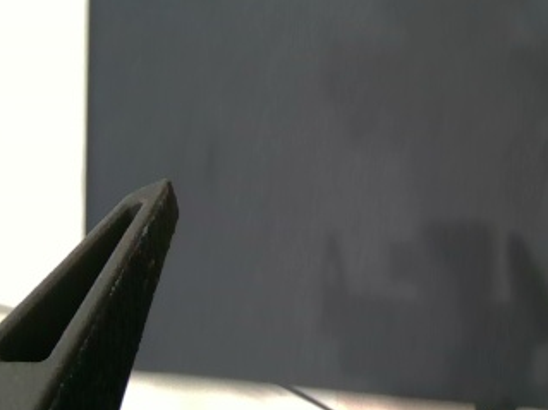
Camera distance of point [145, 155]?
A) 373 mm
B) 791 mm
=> A) 373 mm
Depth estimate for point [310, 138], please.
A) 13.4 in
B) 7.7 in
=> A) 13.4 in
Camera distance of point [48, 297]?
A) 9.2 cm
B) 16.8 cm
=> A) 9.2 cm
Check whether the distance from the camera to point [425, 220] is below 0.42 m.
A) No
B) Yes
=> B) Yes
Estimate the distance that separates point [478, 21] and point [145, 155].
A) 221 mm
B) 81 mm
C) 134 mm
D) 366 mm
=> A) 221 mm
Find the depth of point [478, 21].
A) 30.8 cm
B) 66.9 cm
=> A) 30.8 cm
